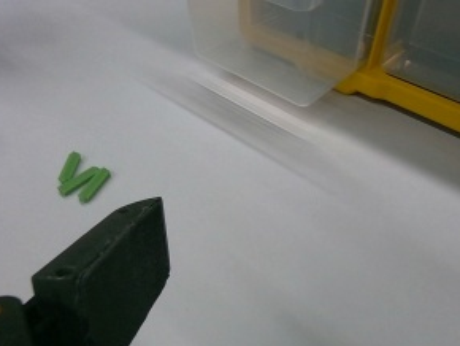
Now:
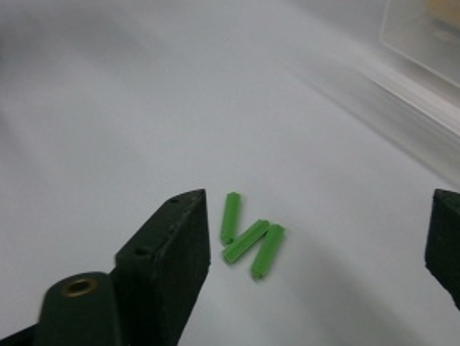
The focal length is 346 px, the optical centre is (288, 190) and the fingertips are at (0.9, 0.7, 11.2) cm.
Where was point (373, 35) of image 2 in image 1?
[191, 50]
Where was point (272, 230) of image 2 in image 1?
[98, 172]
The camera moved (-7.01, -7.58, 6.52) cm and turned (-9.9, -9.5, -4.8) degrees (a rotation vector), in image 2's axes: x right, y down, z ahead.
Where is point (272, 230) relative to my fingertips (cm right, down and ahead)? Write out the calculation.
Same point in image 1: (98, 172)
Lens distortion: small
Corrected for the turn = (98, 172) rotated by (9.9, 9.5, 4.8) degrees = (168, 101)
Parallax in y = 101 - 230 = -129 px
Pixels from centre = 101 - 190 = -89 px
Depth = (focal length * move down - pixels from centre * move ahead) / parallax = (346 * (-7.58) - (-89) * 6.52) / (-129) = (-2622.68 - (-580.28)) / (-129) = -2042.4 / (-129) = 15.8 cm
Right of the camera = (x - centre x) * depth / focal length = (272 - 288) * 15.8 / 346 = -0.7 cm
Down from the camera = (y - centre y) * depth / focal length = (230 - 190) * 15.8 / 346 = 1.8 cm
From the fingertips = (right, down, depth) - fingertips = (-0.7, 1.8, 15.8) - (0.9, 0.7, 11.2) = (-1.6, 1.1, 4.6) cm
Would closing now pinch that exact spot? no
